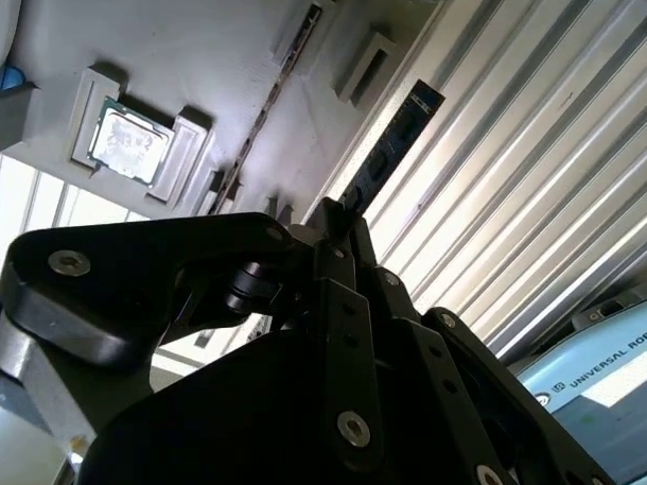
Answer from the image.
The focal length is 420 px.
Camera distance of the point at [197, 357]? About 33.1 cm from the camera.
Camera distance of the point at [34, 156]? About 23.2 cm from the camera.
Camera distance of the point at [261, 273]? About 10.7 cm from the camera.
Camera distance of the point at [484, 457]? About 6.7 cm from the camera.
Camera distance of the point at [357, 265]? About 12.7 cm from the camera.
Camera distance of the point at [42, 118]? About 22.2 cm from the camera.
